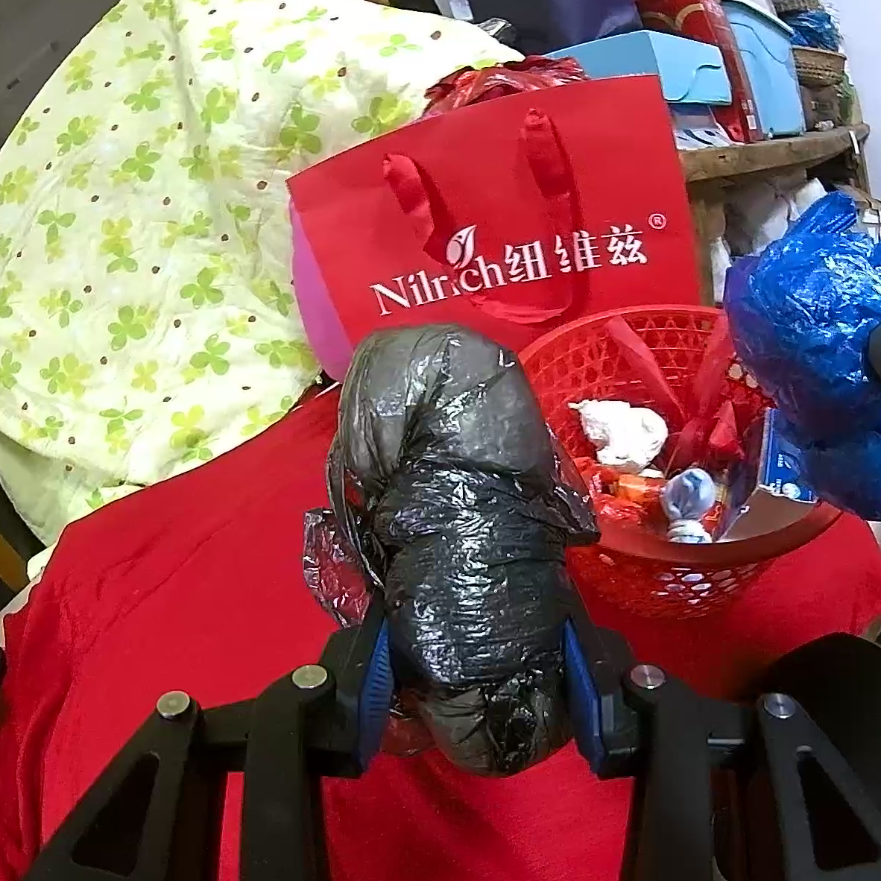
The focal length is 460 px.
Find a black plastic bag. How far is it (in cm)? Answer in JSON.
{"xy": [460, 515], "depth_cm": 10.1}
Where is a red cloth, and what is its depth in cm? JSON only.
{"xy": [178, 586], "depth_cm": 50.2}
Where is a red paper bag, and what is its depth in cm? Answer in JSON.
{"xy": [517, 215], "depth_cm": 34.9}
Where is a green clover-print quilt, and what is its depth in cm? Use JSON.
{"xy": [112, 330], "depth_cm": 77.2}
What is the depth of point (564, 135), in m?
0.292
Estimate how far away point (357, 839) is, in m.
0.226
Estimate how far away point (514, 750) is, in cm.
8.8
